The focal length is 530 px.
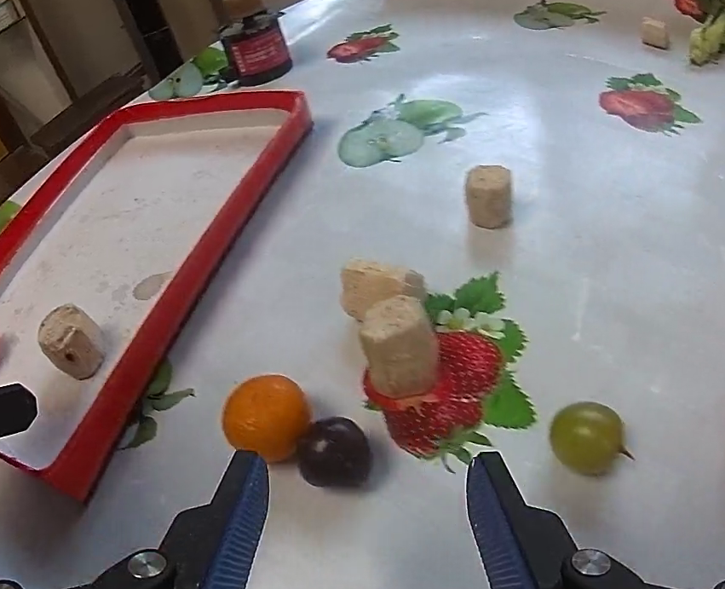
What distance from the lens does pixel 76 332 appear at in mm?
247

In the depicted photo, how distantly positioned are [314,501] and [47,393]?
0.581 feet

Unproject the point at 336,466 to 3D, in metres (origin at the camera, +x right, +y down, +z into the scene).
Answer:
(-0.009, 0.061, 0.180)

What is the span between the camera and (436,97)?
0.368 metres

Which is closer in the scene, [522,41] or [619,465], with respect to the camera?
[619,465]

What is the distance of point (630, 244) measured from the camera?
0.240 metres

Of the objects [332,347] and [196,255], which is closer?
[332,347]

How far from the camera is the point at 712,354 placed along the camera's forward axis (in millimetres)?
190

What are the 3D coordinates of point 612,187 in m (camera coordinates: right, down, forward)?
(0.140, -0.062, 0.268)

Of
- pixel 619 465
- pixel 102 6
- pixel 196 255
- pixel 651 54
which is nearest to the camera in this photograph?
pixel 619 465

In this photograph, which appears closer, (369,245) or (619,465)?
(619,465)

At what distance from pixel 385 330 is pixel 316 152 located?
19.7 centimetres

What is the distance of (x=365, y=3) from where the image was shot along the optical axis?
0.553 meters

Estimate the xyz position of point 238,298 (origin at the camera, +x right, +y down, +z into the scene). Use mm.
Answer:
(-66, 2, 273)

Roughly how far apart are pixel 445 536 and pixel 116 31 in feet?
7.881

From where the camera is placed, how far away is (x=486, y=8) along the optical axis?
1.580 ft

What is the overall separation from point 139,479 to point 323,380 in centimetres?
9.7

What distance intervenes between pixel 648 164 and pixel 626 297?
0.360 feet

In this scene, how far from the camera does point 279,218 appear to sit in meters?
0.311

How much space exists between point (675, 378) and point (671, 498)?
53mm

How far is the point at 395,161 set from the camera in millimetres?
324

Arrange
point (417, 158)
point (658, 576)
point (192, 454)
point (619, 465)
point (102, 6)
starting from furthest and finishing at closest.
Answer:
point (102, 6)
point (417, 158)
point (192, 454)
point (619, 465)
point (658, 576)

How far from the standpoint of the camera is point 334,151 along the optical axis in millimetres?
347
